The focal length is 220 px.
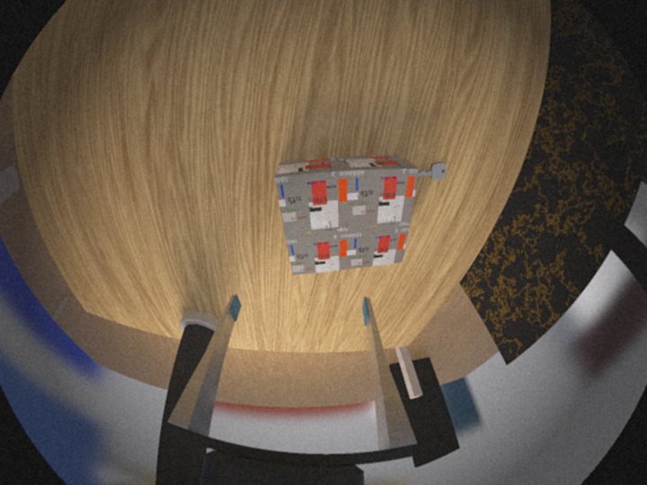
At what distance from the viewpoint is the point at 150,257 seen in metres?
0.24

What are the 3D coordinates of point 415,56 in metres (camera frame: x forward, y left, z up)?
(0.140, -0.086, 0.174)

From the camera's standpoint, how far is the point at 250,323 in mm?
347

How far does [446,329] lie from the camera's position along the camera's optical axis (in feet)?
6.26

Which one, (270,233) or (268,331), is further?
(268,331)

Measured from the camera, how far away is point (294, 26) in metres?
0.12

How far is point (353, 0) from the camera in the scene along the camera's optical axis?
105 mm

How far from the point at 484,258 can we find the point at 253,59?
80.3cm

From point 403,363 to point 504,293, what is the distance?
3.354 feet

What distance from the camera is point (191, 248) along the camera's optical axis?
0.799 feet

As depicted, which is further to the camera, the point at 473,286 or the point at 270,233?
the point at 473,286

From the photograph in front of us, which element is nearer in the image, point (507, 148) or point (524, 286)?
point (507, 148)

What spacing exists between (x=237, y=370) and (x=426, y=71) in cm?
266.5

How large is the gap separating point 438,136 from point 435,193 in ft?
0.23

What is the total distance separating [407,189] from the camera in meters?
0.18

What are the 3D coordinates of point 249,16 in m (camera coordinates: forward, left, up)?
(0.108, 0.063, 0.193)

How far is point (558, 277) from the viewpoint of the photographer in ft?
1.06
